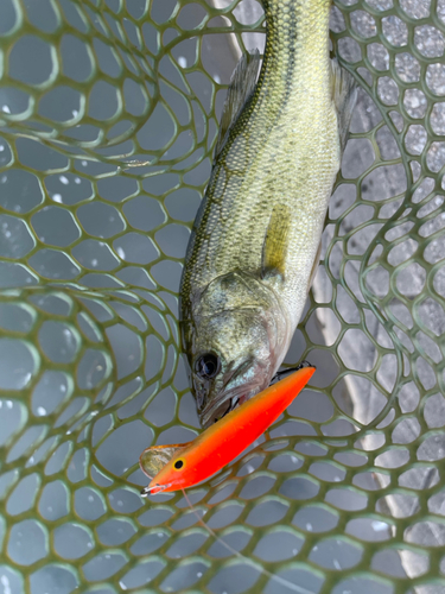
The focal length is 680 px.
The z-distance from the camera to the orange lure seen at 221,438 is 28.1cm.
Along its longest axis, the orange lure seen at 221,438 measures 8.8cm.
